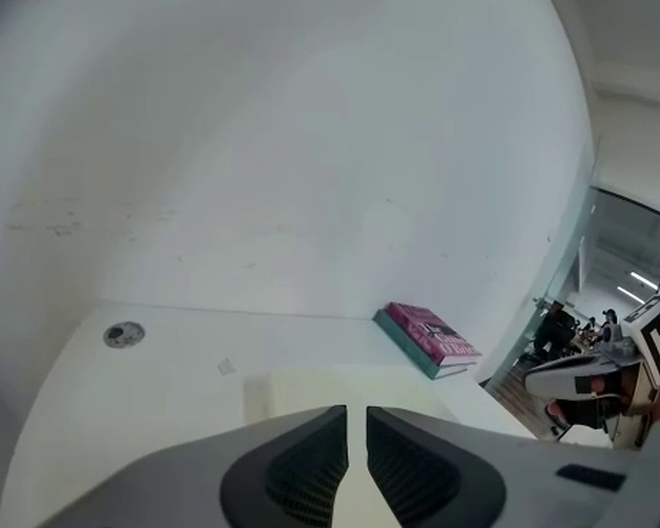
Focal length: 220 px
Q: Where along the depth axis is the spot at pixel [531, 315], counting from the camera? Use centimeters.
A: roughly 117.8 centimeters
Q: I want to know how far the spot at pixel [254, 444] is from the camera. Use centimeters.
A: roughly 6.1 centimeters
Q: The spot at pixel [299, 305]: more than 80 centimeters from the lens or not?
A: no
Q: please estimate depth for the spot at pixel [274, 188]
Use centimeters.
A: roughly 39.1 centimeters
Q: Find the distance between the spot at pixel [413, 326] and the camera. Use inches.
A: roughly 19.5 inches
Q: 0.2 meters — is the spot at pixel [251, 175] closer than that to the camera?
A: no
